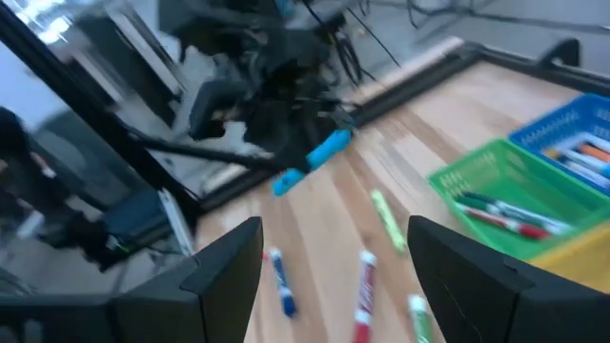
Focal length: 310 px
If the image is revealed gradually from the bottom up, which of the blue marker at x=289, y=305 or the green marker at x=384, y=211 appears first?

the blue marker

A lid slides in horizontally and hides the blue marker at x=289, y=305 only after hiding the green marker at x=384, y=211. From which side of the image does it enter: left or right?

right

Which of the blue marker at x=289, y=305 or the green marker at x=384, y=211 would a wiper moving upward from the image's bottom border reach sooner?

the blue marker

